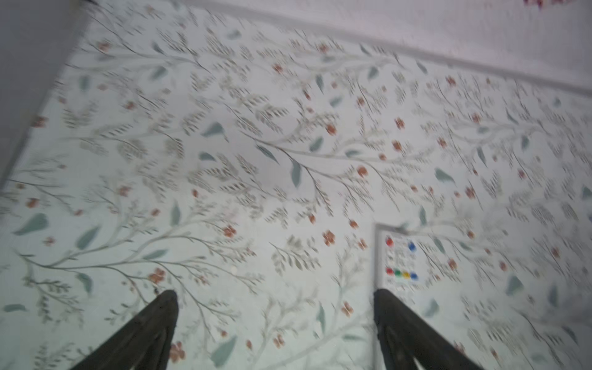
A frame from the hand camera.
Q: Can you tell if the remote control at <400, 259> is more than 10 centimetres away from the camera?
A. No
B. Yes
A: B. Yes
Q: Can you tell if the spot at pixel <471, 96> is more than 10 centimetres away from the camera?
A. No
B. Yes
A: B. Yes
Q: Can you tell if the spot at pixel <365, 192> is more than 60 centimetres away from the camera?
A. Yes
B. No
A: B. No
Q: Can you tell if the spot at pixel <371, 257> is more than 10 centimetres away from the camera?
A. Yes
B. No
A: A. Yes
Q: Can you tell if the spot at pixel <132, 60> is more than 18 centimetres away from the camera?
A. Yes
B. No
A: A. Yes
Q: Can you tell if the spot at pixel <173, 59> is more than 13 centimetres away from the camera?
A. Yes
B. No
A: A. Yes
